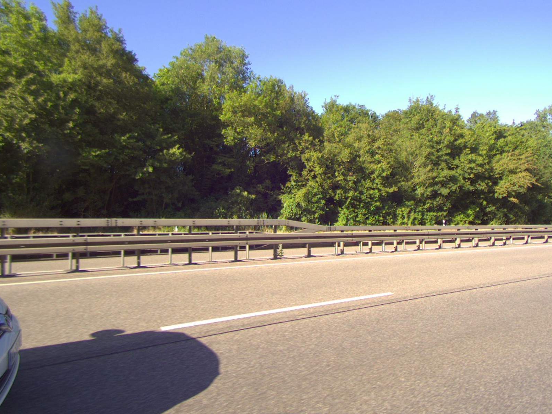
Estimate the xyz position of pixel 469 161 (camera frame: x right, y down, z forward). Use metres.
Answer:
(22.14, -5.04, 38.64)

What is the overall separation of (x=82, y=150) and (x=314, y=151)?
19886mm

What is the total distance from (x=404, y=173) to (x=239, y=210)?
21.3m

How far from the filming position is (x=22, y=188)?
21.4 meters

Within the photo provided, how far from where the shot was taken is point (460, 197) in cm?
4220

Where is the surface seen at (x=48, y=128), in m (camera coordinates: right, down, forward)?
(-13.56, -4.48, 20.45)

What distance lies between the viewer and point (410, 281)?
7058mm

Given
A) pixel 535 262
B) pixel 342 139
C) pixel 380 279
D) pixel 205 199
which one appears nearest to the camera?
pixel 380 279

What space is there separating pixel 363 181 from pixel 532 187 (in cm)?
2769

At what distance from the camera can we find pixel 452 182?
125 feet

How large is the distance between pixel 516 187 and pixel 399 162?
1388cm

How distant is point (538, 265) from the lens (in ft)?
30.9

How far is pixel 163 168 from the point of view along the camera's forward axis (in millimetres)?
26255

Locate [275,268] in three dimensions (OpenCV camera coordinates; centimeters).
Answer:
(-2, 143, 811)

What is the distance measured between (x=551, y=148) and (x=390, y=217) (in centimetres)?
5693

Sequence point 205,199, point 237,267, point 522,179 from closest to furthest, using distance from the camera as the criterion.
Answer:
point 237,267
point 205,199
point 522,179

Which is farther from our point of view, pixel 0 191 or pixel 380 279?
pixel 0 191

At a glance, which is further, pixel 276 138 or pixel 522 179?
pixel 522 179

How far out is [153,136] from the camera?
92.5 ft

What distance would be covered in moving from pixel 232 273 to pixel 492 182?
44.6 meters

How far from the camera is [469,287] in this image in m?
6.64

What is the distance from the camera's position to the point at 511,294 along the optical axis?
20.4 ft

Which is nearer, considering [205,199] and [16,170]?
[16,170]
